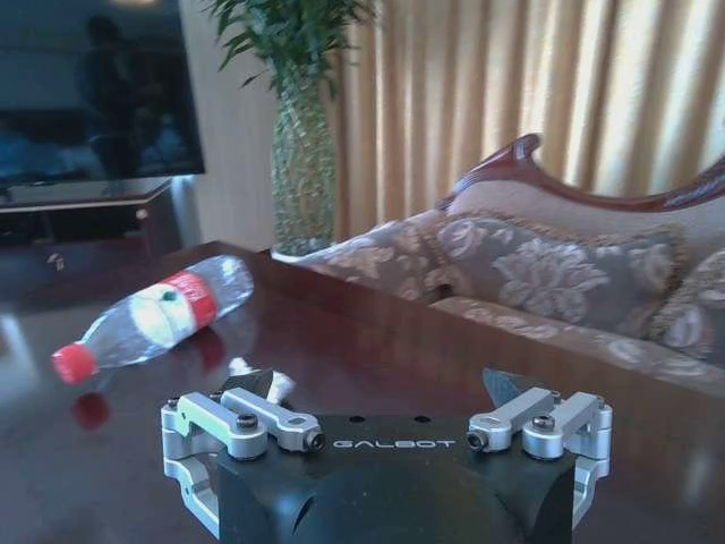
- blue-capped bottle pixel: no blue-capped bottle in view
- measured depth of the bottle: 42 cm
